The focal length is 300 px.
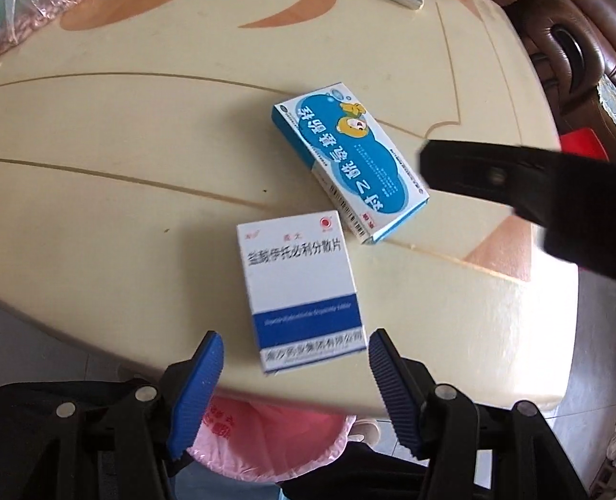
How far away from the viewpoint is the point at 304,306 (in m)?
0.157

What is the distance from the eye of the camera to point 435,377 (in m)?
0.190

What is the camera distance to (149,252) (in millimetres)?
169

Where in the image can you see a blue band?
[308,319]

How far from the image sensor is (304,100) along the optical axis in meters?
0.188

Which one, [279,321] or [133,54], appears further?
[133,54]

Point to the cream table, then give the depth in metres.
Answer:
[107,156], 0.175 metres

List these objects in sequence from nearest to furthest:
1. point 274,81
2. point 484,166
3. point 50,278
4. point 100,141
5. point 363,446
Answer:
point 484,166 < point 50,278 < point 100,141 < point 274,81 < point 363,446

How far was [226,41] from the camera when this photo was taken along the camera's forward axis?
21.4 centimetres

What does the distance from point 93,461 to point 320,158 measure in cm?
18.6

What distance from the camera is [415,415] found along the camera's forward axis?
2.67 inches

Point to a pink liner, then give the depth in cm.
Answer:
[270,439], 40.9 cm

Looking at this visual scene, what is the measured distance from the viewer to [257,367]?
16.9 centimetres

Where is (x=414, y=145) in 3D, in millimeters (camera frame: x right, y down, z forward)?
(89, -87, 225)

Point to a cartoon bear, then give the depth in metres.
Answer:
(352, 126), 0.189 metres

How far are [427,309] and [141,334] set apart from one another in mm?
195

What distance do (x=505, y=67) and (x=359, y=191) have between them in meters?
0.377

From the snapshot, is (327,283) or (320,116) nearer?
(327,283)

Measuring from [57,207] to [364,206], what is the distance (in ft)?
0.725

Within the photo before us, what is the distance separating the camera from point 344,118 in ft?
0.623

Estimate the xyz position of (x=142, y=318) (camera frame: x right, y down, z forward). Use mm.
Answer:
(-104, 42, 161)
